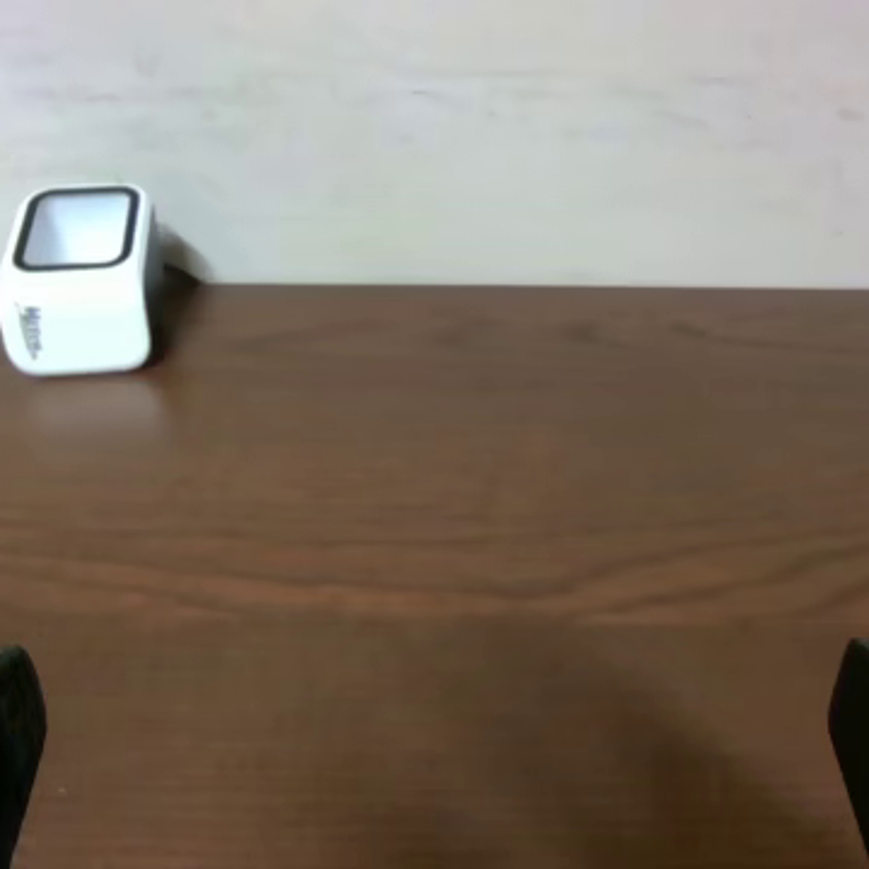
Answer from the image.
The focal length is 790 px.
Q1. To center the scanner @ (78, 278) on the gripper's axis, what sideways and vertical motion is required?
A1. left 206 millimetres; down 37 millimetres

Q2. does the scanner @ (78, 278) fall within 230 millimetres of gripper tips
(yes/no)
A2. no

